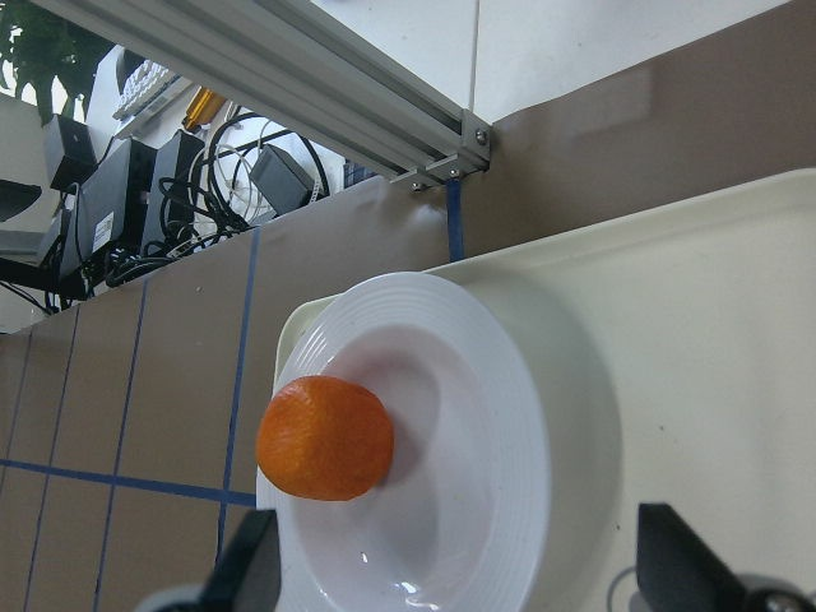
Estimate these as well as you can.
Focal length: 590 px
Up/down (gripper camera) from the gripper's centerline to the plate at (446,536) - down
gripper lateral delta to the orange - left by 5.8 cm
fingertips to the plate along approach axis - 15.2 cm
